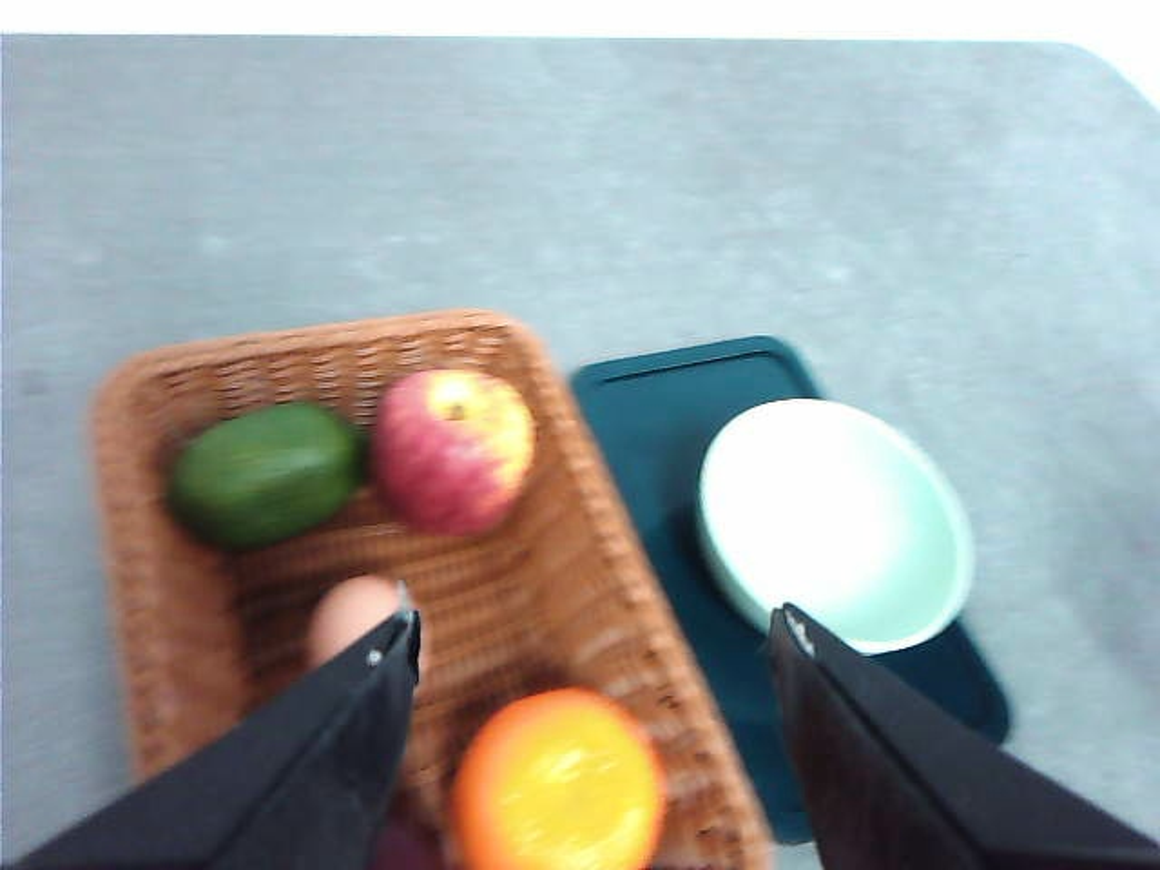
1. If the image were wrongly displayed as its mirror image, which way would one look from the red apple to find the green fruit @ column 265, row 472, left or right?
right
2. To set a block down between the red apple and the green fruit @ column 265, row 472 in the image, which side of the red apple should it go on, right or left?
left
